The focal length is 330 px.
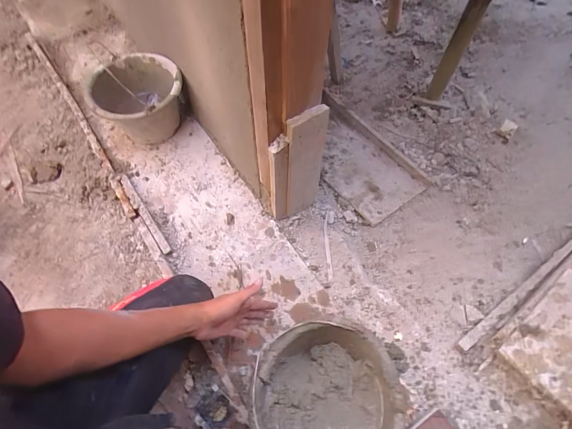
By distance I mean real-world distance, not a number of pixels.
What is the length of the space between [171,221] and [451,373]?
0.761m

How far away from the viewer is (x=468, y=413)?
680 millimetres

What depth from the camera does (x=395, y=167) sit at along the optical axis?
1097mm

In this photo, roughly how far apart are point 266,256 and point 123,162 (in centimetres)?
53.2

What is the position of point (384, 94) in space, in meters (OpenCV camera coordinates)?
(0.398, -0.482, 1.333)

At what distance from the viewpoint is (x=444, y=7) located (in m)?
1.572

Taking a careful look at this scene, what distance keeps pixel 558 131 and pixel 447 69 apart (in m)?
0.487

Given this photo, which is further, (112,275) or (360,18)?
(360,18)

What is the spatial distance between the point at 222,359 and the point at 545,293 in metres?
0.749

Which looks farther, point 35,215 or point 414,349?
point 35,215

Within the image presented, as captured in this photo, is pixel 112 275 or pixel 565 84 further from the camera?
pixel 565 84

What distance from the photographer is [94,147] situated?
3.148 feet

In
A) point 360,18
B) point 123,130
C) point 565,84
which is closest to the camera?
point 123,130

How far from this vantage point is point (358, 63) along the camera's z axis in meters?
1.444

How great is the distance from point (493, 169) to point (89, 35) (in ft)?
5.148

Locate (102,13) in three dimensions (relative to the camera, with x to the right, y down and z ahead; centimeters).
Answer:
(-74.2, -81.0, 133.4)

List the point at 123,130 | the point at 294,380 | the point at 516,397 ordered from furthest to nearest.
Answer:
1. the point at 123,130
2. the point at 516,397
3. the point at 294,380

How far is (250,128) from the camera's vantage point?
2.333 ft

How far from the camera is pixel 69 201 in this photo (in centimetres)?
92.1

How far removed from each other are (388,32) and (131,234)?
134.7cm

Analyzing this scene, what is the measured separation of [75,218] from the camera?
2.956 ft

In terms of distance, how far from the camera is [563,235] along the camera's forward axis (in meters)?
1.031

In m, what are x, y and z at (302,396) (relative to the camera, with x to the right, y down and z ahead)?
(0.029, 0.323, 0.585)
